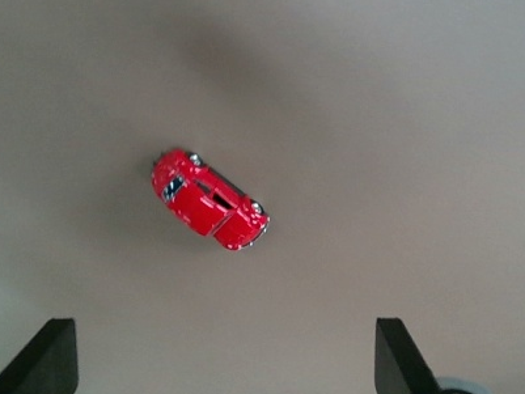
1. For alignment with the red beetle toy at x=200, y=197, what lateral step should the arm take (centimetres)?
left by 3.7 centimetres
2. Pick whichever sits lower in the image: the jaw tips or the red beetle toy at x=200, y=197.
the jaw tips
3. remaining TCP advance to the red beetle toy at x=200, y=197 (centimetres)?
24.5 centimetres
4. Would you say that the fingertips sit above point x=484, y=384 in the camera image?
yes
